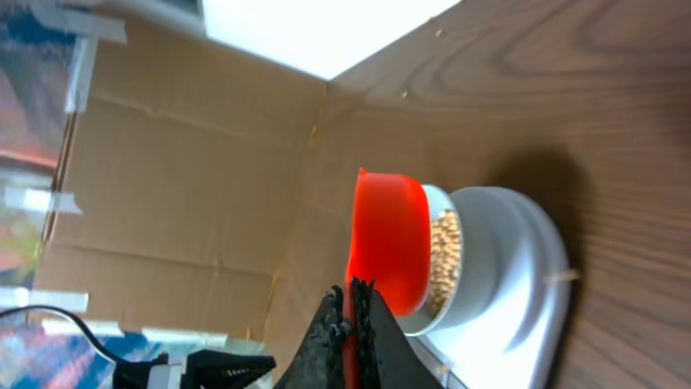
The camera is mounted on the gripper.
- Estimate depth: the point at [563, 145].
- 0.273 meters
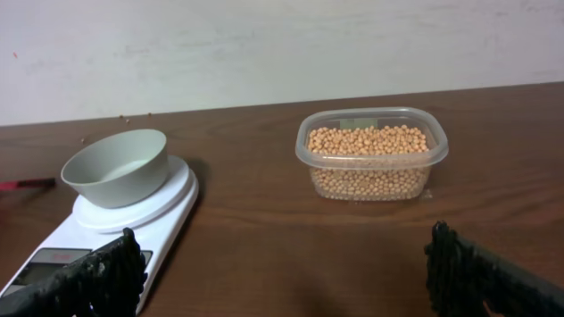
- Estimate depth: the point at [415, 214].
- 0.311 meters
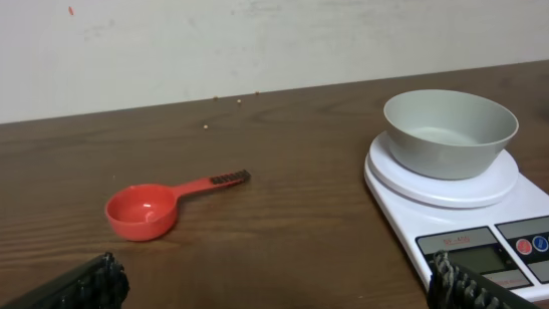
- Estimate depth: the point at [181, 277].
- 0.278 meters
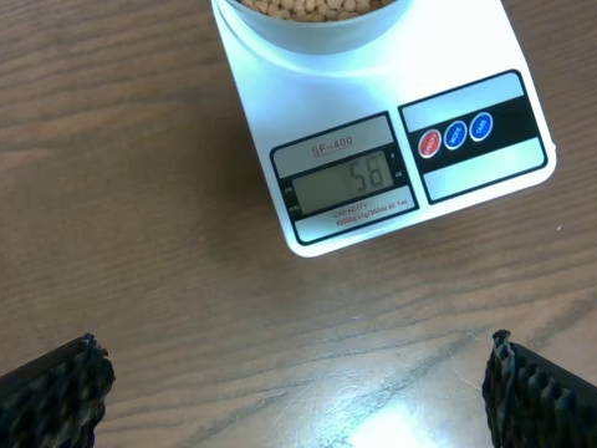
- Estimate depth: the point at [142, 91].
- 0.251 meters
